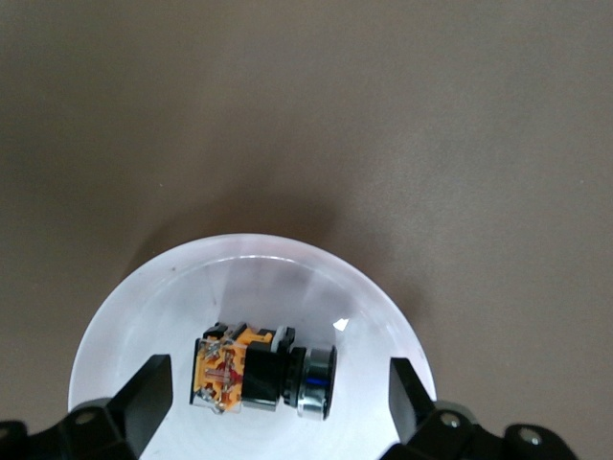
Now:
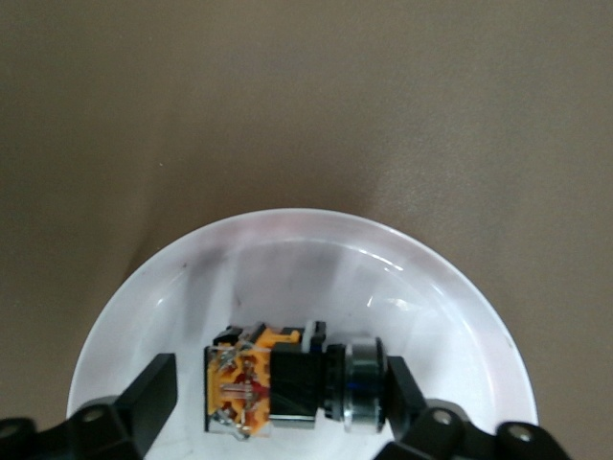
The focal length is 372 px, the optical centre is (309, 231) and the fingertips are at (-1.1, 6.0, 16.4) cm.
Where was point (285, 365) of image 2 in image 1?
[257, 360]
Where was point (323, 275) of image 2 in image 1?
[296, 290]
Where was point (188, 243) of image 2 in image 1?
[178, 253]
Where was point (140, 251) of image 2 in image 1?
[138, 254]
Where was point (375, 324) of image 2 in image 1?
[332, 334]
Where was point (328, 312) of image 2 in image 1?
[296, 320]
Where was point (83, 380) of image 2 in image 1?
[86, 359]
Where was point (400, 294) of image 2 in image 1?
[354, 314]
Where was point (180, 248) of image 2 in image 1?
[171, 256]
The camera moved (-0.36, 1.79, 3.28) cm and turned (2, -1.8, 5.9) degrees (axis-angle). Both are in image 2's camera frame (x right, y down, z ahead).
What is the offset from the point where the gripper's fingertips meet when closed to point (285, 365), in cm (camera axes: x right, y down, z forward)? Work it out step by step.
Same point in image 1: (257, 360)
Lens distortion: small
Corrected for the turn = (257, 360) rotated by (-2, 1.8, -5.9) degrees = (283, 378)
Parallax in y = 378 - 365 = 13 px
Pixels from centre = 378 - 231 = 147 px
Depth = (focal length · move down - pixels from centre · move ahead) / parallax = (372 · 1.79 - 147 · 3.28) / 13 = (665.88 - 482.16) / 13 = 183.72 / 13 = 14.1 cm
Right of the camera = (x - centre x) · depth / focal length = (285 - 309) · 14.1 / 372 = -0.9 cm
Down from the camera = (y - centre y) · depth / focal length = (365 - 231) · 14.1 / 372 = 5.1 cm
Offset = (right, down, depth) - fingertips = (-0.9, 5.1, 14.1) - (-1.1, 6.0, 16.4) = (0.2, -0.9, -2.3) cm
Between the fingers? maybe
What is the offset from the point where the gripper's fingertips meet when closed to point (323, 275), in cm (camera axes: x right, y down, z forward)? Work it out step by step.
Same point in image 1: (296, 290)
Lens distortion: small
Corrected for the turn = (296, 290) rotated by (-2, 1.8, -5.9) degrees = (314, 304)
Parallax in y = 304 - 275 = 29 px
Pixels from centre = 304 - 231 = 73 px
Depth = (focal length · move down - pixels from centre · move ahead) / parallax = (372 · 1.79 - 73 · 3.28) / 29 = (665.88 - 239.44) / 29 = 426.44 / 29 = 14.7 cm
Right of the camera = (x - centre x) · depth / focal length = (323 - 309) · 14.7 / 372 = 0.6 cm
Down from the camera = (y - centre y) · depth / focal length = (275 - 231) · 14.7 / 372 = 1.7 cm
Offset = (right, down, depth) - fingertips = (0.6, 1.7, 14.7) - (-1.1, 6.0, 16.4) = (1.7, -4.3, -1.7) cm
Between the fingers? no
